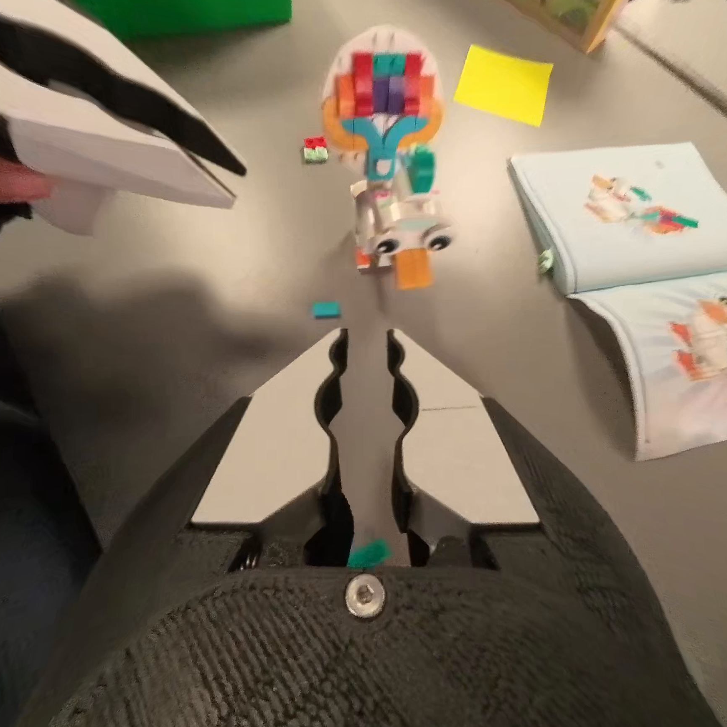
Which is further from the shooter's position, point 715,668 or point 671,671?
point 715,668

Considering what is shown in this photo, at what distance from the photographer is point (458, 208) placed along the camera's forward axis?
9.78 inches

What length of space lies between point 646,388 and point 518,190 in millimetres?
169

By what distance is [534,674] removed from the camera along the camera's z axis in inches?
1.67

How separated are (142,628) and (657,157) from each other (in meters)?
0.420

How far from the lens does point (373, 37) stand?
151 millimetres

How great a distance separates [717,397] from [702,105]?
302 millimetres

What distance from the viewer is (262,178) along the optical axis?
24.4 cm

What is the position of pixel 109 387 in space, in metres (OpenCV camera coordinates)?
(-0.141, 0.013, 0.190)

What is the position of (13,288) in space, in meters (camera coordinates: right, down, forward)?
(-0.208, -0.045, 0.204)

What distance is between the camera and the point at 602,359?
218 mm

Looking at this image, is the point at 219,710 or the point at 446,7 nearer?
the point at 219,710

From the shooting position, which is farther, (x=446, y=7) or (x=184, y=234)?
(x=446, y=7)

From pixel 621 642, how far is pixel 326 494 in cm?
5.2

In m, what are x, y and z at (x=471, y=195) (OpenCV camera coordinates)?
(0.083, -0.128, 0.253)

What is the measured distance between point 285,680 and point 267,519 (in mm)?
26

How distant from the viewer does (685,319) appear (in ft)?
0.659

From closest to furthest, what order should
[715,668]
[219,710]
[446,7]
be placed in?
[219,710], [715,668], [446,7]

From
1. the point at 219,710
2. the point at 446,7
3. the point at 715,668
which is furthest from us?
the point at 446,7

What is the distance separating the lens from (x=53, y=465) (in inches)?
7.05

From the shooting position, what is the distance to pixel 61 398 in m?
0.187

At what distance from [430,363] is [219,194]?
108 mm

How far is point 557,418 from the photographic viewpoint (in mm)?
203
